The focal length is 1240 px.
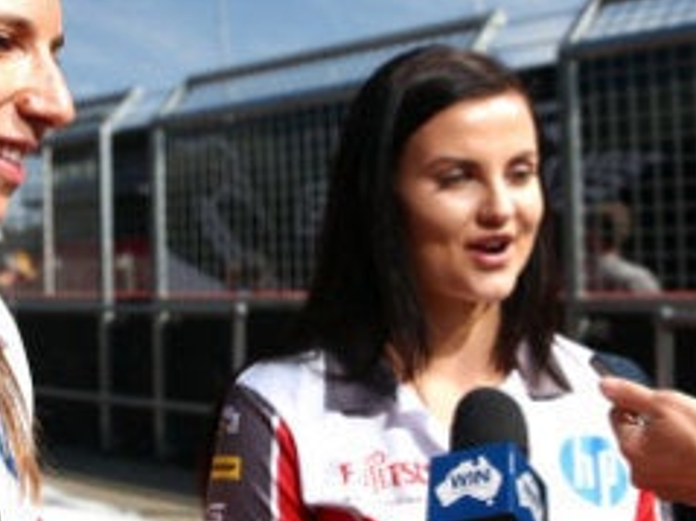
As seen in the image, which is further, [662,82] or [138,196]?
[138,196]

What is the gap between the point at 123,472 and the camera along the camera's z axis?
8883 millimetres

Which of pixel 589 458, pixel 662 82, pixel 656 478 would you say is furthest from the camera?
pixel 662 82

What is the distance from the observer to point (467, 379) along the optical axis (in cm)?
272

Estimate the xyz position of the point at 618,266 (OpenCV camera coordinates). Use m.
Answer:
(1.30, 0.02, 6.34)

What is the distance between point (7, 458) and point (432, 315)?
1109mm

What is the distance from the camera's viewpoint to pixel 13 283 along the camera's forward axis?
32.7 feet

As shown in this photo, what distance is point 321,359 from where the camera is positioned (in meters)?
2.61

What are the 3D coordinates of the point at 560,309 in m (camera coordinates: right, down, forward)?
(0.48, 0.11, 2.96)

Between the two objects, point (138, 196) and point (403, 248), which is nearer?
point (403, 248)

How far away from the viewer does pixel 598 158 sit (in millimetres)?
6317

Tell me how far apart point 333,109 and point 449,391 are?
193 inches

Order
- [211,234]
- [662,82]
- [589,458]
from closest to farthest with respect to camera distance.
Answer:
[589,458]
[662,82]
[211,234]

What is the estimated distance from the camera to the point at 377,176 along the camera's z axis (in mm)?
2650

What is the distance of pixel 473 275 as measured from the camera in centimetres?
264

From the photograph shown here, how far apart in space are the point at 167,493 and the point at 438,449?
5.97m

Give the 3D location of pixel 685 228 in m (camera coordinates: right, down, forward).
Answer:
(1.56, -0.16, 6.16)

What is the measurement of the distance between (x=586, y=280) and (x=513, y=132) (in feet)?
12.8

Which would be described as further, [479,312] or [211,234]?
[211,234]

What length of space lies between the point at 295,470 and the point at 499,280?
60 cm

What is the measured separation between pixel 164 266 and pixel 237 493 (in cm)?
646

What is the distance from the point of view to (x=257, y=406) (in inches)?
96.7

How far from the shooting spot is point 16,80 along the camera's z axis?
1.71 metres
